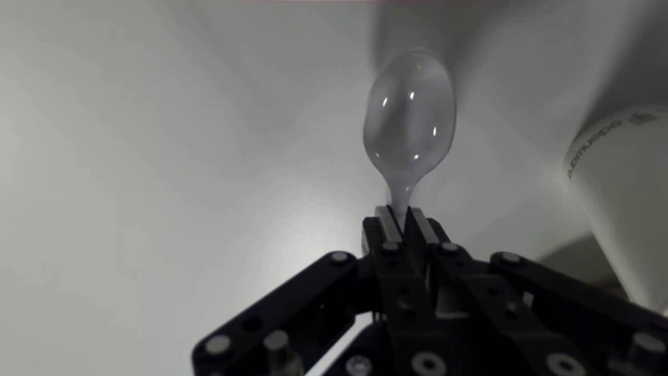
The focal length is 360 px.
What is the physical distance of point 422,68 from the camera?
15.2cm

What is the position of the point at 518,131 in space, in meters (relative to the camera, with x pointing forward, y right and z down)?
(0.172, 0.092, -0.027)

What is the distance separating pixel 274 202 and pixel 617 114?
0.174 m

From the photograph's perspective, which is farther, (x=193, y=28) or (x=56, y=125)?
(x=56, y=125)

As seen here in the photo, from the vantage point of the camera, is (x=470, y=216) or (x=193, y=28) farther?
(x=470, y=216)

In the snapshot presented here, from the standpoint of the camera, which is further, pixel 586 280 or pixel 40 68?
pixel 586 280

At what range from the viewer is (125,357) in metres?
0.327

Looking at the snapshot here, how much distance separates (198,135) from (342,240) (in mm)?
103

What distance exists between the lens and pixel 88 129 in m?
0.187

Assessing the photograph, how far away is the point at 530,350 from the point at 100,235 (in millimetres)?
249

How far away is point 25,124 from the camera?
0.615ft

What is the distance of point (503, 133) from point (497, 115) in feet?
0.036

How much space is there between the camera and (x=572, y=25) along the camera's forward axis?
14.4cm

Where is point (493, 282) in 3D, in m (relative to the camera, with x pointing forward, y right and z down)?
(0.099, 0.046, 0.026)

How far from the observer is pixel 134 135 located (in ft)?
0.614

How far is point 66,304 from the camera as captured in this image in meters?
0.283

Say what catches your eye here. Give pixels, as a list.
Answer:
- clear spoon (408,117)

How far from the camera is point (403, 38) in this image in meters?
0.151
